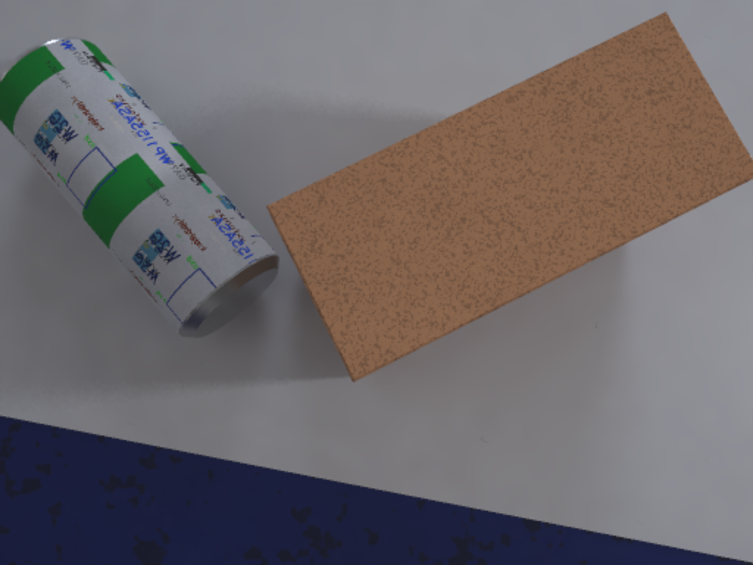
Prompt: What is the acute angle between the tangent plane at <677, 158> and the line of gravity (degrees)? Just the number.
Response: 90

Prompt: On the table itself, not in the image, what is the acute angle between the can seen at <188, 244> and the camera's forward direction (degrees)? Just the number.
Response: 45

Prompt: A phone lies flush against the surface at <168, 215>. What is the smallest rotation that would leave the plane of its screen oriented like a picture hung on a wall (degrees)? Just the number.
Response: 81

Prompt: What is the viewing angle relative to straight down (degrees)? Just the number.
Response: 7

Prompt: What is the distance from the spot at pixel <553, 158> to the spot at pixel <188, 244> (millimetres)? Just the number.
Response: 143

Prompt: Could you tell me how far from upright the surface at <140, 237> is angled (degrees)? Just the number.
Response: 67

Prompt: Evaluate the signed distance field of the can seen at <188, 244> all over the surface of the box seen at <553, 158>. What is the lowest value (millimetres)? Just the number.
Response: 8

